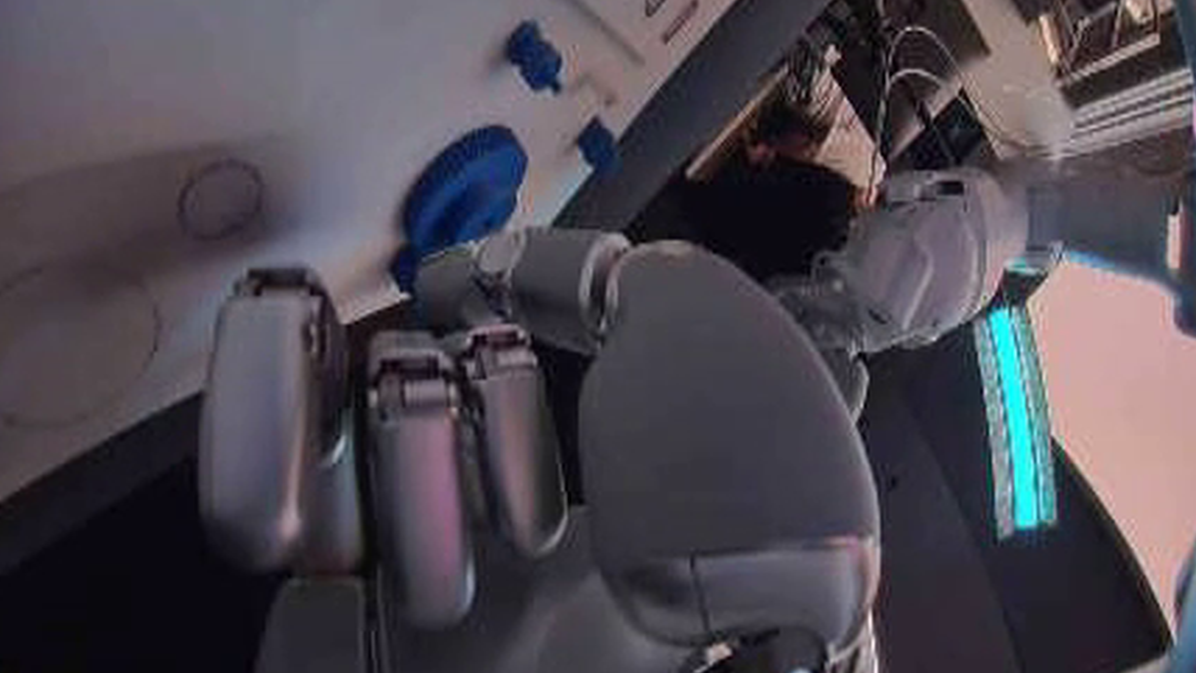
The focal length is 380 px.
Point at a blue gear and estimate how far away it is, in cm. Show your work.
Location: (468, 191)
Endpoints: (405, 233), (523, 154)
Size in pixels = √((523 - 405)² + (233 - 154)²) = 142 px
Actual size ≈ 5.7 cm
Distance = focal length × actual size / size in pixels = 380 × 5.7 / 142 = 15.3 cm
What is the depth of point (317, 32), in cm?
6.2
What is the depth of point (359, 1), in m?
0.06
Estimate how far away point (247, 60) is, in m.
0.05
